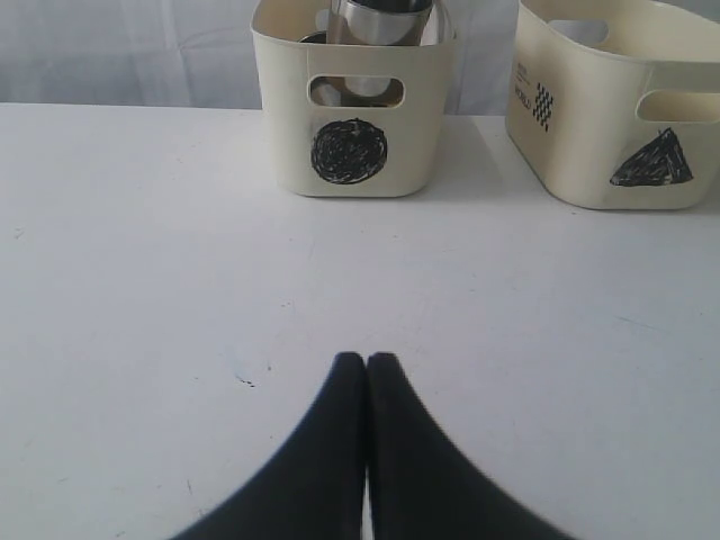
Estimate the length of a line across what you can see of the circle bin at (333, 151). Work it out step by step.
True size ≈ 15.5 cm
Opposite edges: (262, 98), (446, 98)
Apparent size = 446 - 262 = 184 px
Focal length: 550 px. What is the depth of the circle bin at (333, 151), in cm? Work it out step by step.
Depth = focal length × true size / apparent size = 550 × 15.5 / 184 = 46.3 cm
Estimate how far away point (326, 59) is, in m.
0.427
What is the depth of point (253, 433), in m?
0.301
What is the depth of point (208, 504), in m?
0.268
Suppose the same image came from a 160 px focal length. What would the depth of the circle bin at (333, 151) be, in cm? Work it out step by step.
Depth = focal length × true size / apparent size = 160 × 15.5 / 184 = 13.5 cm
